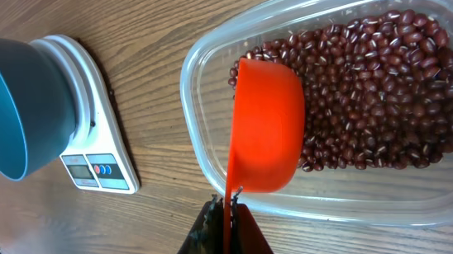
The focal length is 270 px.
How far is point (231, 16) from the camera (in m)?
0.223
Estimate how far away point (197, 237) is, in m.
0.067
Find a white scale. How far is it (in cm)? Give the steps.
Position in the image: (96, 160)
Endpoints: (53, 35), (107, 191)
Apparent size = sqrt((107 - 53)^2 + (191 - 35)^2) = 165 px
Physical size ≈ 21.5 cm
Depth = focal length * physical size / apparent size = 270 * 21.5 / 165 = 35.2 cm
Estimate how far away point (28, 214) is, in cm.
63.6
